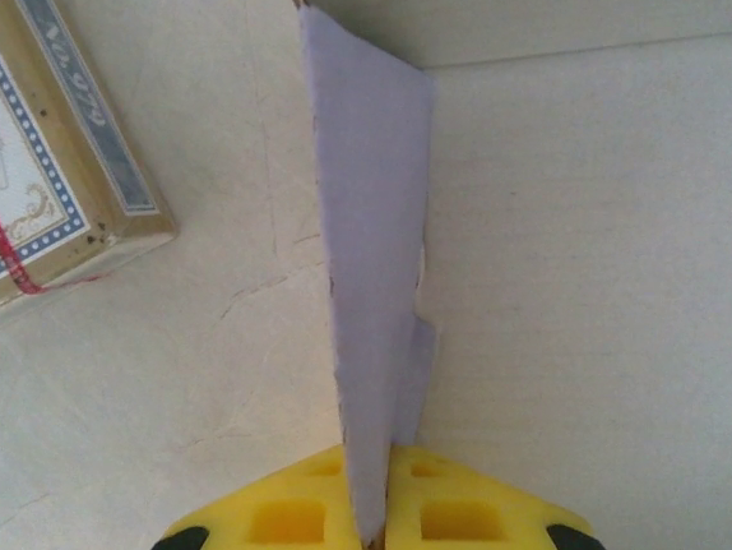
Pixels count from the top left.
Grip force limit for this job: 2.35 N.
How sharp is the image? Somewhat soft and grainy
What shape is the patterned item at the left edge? Rectangular box
What depth does the camera see the spot at pixel <714, 544> at (cm)? Digits only. 8.7
What's the z-distance of the small patterned card pack near <41, 193> from the camera (cm)? Digits only. 7.7
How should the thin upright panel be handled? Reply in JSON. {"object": "thin upright panel", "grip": "gentle pinch on its flat faces", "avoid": "crushing or bending it"}
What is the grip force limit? 2.35 N
What's the z-distance of the spot at pixel <282, 3> from the camera (cm)? Digits only. 8.5
